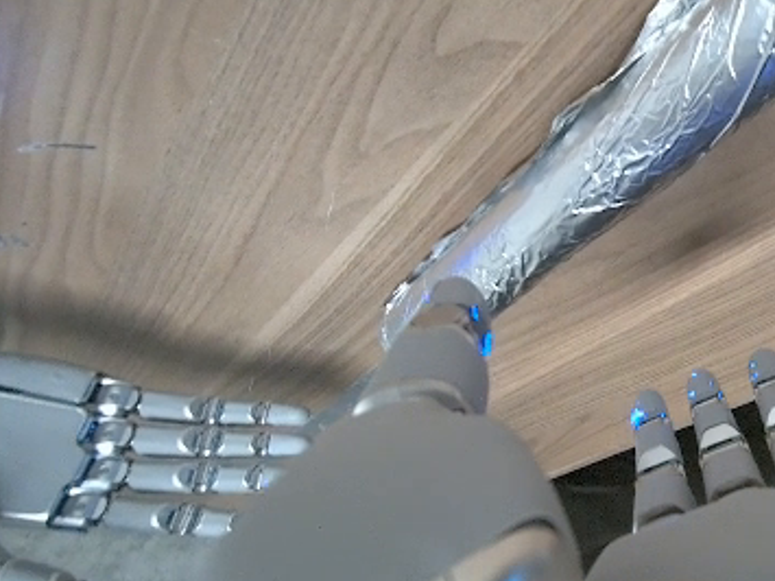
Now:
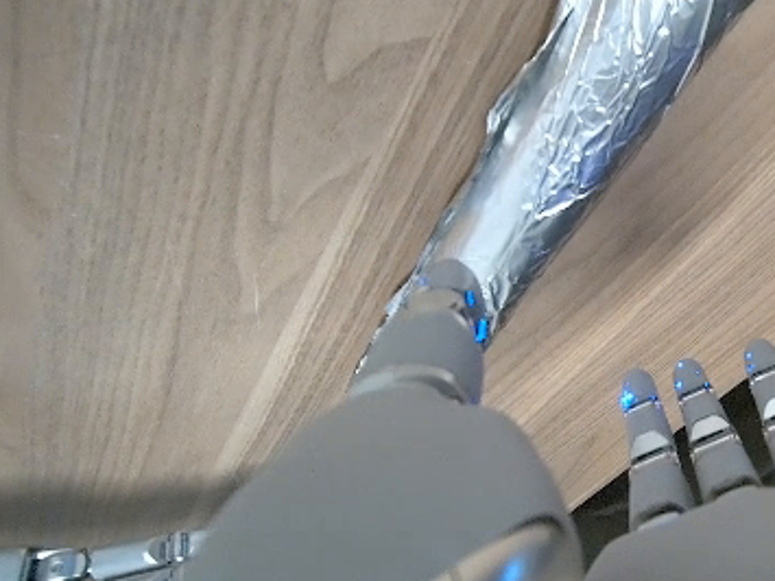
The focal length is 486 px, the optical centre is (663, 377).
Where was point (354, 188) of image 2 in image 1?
[433, 142]
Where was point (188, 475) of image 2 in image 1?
[231, 336]
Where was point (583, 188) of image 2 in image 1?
[617, 199]
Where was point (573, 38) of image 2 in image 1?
[636, 78]
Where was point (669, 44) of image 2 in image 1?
[711, 107]
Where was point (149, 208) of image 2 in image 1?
[269, 112]
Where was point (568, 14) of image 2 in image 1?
[639, 57]
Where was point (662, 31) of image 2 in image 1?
[707, 95]
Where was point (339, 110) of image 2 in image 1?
[438, 78]
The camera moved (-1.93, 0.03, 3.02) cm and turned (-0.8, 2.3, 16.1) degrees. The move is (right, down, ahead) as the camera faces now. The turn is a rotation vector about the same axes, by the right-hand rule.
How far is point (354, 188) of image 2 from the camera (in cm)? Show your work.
Same point in image 1: (433, 142)
Lens distortion: small, but non-square pixels can throw off triangulation
Depth by eye ≈ 21.4 cm
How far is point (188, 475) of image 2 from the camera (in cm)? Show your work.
Same point in image 1: (231, 336)
Lens distortion: small, but non-square pixels can throw off triangulation
Depth by eye ≈ 32.5 cm
